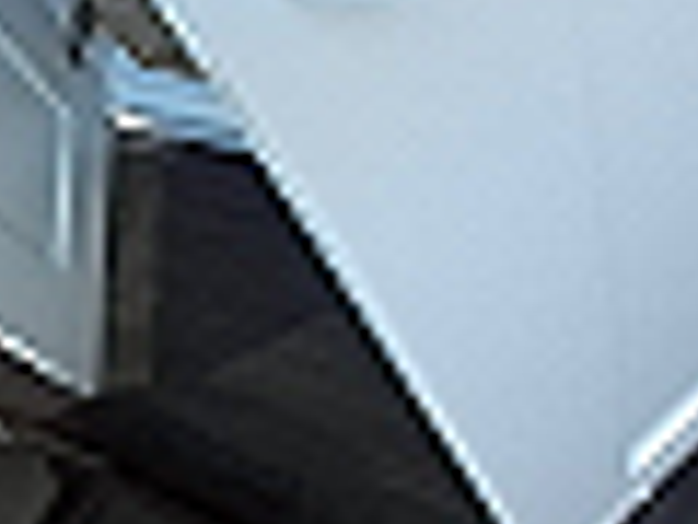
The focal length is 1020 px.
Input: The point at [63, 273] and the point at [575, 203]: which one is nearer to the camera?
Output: point at [575, 203]
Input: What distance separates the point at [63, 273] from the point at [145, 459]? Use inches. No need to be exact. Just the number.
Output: 9
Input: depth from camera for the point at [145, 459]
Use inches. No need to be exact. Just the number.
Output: 45
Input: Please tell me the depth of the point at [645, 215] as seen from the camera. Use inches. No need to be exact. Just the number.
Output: 21
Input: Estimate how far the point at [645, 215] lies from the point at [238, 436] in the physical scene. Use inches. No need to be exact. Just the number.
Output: 27
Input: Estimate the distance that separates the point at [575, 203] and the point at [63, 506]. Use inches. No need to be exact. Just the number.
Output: 23
